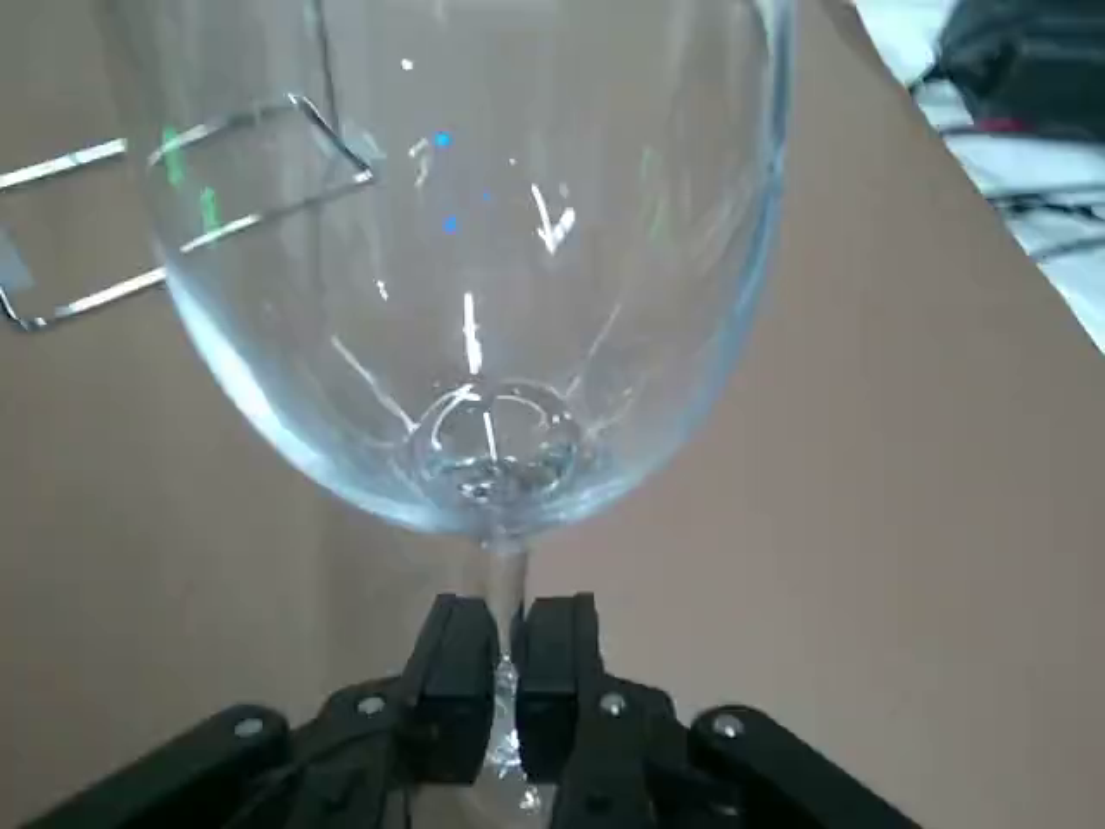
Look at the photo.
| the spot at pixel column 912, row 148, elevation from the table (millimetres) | 0 |
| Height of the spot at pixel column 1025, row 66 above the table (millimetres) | 37 |
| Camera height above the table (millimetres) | 267 |
